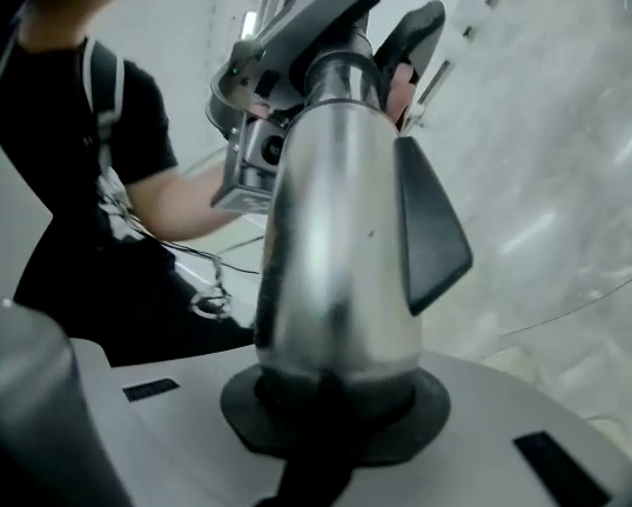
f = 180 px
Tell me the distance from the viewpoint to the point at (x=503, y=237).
About 13 in.
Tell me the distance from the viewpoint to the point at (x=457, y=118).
About 30 in.
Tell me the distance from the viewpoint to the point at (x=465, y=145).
About 24 in.
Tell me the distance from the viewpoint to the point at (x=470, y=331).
About 13 in.
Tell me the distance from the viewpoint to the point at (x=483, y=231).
About 16 in.
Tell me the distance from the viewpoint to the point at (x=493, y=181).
About 16 in.
